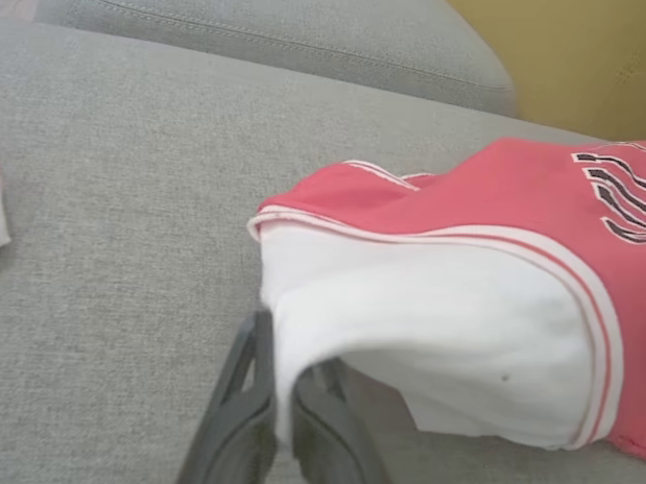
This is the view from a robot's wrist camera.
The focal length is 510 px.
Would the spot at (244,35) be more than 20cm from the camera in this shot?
Yes.
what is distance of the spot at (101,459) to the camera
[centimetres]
13cm.
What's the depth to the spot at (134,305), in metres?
0.17m.
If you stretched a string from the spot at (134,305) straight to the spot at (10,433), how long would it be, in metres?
0.05m.
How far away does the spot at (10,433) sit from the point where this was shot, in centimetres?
13cm.
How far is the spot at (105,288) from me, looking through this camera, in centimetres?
17cm.
